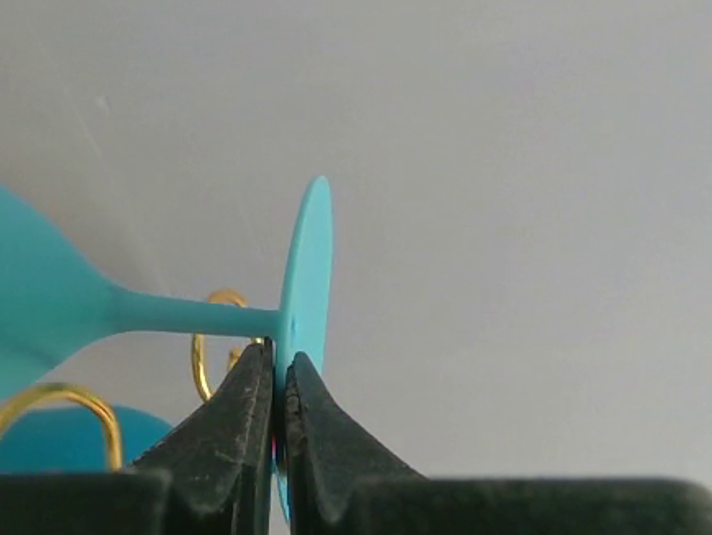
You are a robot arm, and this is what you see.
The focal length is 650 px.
Which is farther out, point column 279, row 107 or point column 327, row 352? point column 327, row 352
How far is point column 189, row 12 located from point column 327, row 352, in metres? Just the number. 0.213
Any idea how far point column 282, row 115 is from point column 681, row 266, in metres? Just the number. 0.218
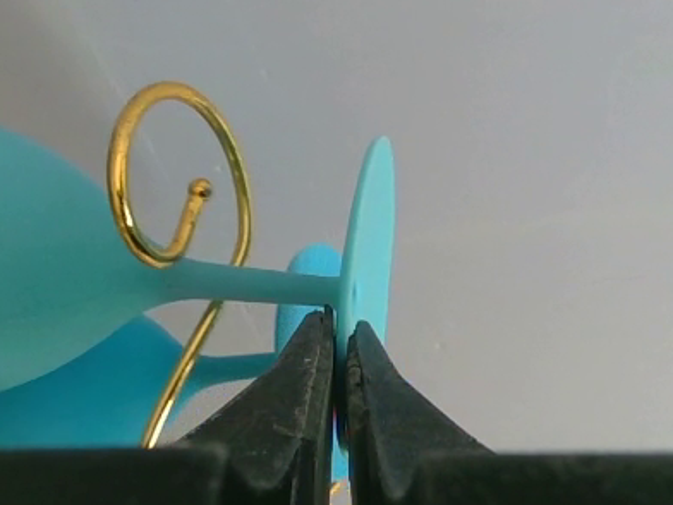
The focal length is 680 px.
Which is farther out, point column 416, row 261 or point column 459, row 143? point column 416, row 261
How far is point column 642, row 62 located from point column 459, row 143, in metres? Just the number. 0.078
Any idea how far point column 258, row 395 is from point column 517, row 325, in metres? Just the number. 0.282
